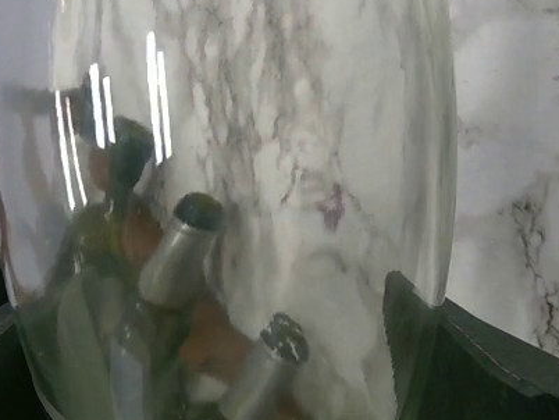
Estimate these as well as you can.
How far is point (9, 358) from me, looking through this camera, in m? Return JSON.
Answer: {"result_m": 0.101}
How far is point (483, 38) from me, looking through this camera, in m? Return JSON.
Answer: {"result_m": 0.229}
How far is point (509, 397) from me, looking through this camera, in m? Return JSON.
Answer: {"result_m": 0.078}
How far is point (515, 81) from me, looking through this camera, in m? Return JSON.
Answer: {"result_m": 0.221}
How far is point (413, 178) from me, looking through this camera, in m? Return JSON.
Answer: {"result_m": 0.183}
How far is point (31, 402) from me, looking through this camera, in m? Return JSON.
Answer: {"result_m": 0.109}
